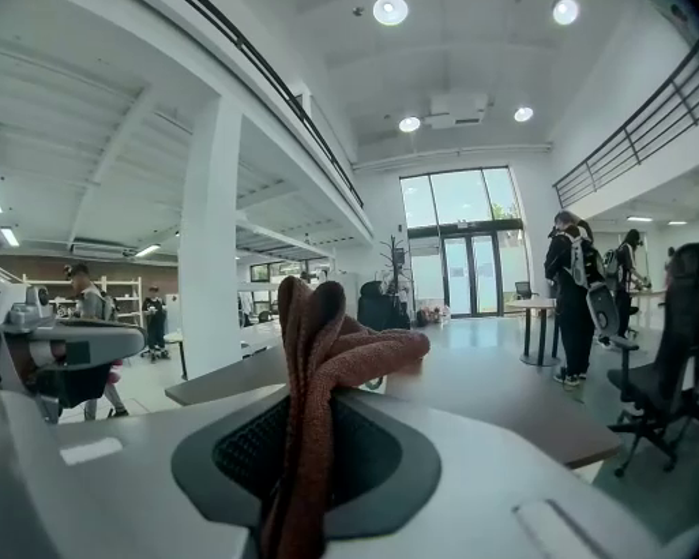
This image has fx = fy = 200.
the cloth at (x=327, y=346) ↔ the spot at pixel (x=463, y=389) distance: 2 ft
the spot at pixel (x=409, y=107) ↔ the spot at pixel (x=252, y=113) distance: 17 ft
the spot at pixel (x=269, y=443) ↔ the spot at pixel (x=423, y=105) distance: 22 ft
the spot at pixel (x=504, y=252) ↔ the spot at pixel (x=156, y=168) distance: 26 ft
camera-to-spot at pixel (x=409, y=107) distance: 15 ft
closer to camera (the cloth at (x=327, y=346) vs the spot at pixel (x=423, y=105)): The cloth at (x=327, y=346)
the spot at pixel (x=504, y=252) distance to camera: 18 ft
